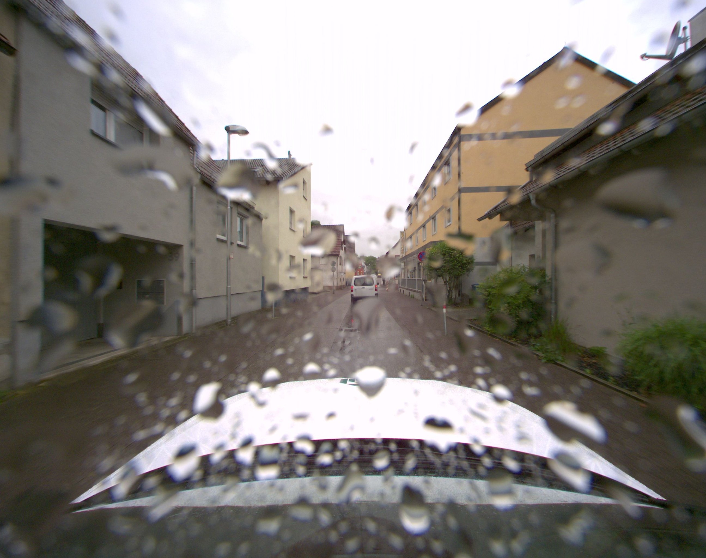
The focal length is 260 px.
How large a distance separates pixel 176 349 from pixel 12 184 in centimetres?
352

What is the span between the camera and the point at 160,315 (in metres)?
6.94

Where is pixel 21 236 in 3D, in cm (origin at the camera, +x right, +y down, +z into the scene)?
(-459, -56, 361)

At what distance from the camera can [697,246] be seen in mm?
3591

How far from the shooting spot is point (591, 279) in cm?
527

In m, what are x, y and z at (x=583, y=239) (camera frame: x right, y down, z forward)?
(4.65, -0.77, 5.46)

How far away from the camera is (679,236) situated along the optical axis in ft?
12.4

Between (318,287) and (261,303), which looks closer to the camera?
(261,303)

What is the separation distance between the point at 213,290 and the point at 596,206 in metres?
9.96

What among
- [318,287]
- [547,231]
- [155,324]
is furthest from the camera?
[318,287]

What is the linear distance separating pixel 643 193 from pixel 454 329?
14.2 feet

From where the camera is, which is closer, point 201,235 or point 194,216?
point 194,216

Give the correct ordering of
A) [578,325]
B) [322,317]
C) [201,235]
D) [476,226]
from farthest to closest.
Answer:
[476,226] → [322,317] → [201,235] → [578,325]

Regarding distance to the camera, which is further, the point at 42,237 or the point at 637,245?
the point at 637,245

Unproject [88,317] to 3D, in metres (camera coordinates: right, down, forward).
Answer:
(-6.69, 0.97, 6.58)

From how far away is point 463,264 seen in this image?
11.9 metres

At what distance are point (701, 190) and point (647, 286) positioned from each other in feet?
4.80

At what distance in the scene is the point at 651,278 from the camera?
4.17 meters

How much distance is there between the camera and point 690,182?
144 inches

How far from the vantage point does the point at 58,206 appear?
4.04m

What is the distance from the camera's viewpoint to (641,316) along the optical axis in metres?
3.94

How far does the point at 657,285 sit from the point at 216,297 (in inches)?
408

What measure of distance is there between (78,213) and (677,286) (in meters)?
9.27
